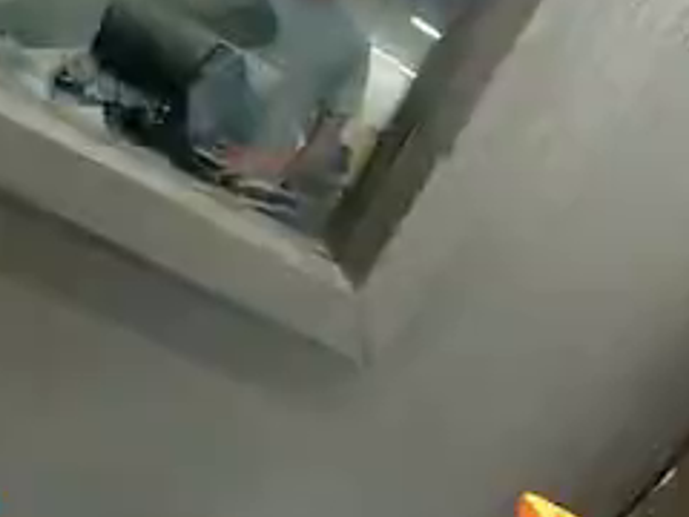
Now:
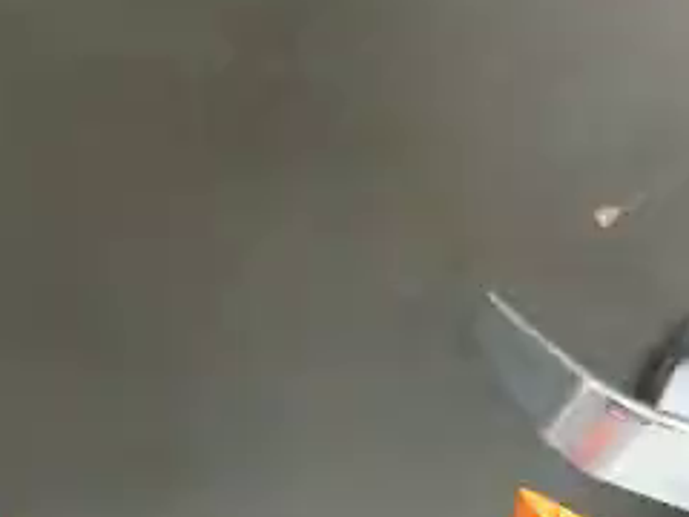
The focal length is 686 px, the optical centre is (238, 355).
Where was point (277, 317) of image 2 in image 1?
out of view
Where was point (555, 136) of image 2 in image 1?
out of view
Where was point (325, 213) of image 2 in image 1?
out of view
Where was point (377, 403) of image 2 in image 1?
out of view
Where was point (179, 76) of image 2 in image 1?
out of view
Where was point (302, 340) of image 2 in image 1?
out of view
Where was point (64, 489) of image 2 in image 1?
out of view
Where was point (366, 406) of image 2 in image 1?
out of view
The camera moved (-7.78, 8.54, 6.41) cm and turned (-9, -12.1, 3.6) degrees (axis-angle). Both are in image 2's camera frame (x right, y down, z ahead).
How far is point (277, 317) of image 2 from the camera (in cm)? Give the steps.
Same point in image 1: out of view, so can't triangulate
Estimated depth ≈ 23.0 cm
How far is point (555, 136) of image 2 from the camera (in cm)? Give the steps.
Same point in image 1: out of view, so can't triangulate
Estimated depth ≈ 19.6 cm
